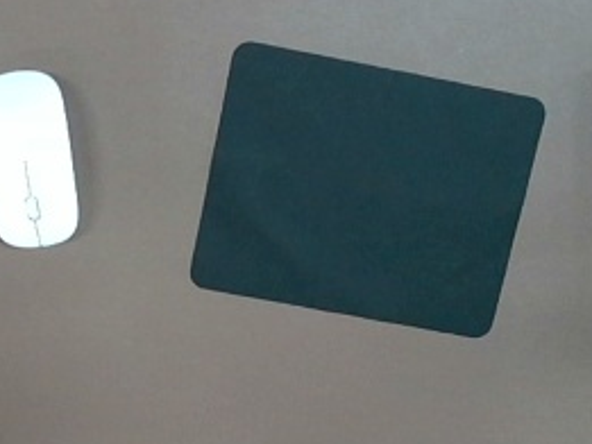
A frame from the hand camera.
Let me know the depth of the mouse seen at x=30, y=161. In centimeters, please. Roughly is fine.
55

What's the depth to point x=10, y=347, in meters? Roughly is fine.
0.57

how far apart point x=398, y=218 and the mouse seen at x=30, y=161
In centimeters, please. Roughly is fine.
24

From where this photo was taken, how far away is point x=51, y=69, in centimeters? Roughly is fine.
55

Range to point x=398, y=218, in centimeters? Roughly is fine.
60

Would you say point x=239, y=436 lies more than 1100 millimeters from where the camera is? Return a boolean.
False

